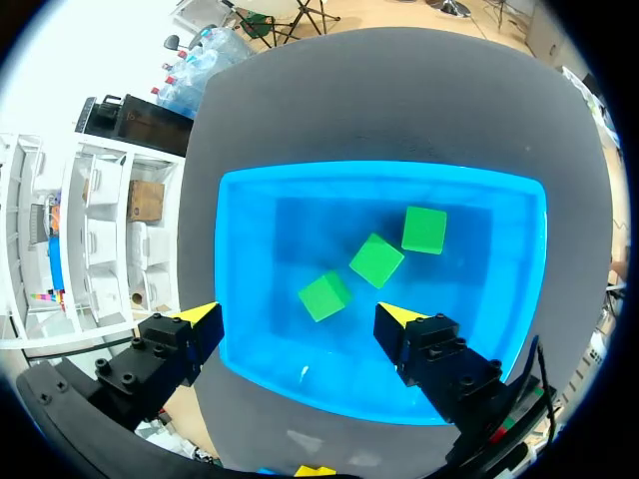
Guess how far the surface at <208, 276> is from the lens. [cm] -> 26.4
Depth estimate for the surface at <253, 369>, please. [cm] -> 15.5
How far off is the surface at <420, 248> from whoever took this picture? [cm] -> 12.8
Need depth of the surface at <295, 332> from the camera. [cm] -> 20.1
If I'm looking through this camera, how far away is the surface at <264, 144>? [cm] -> 22.7
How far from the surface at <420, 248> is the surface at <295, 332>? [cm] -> 14.8
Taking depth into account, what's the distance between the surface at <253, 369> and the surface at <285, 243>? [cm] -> 12.5
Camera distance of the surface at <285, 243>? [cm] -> 20.7
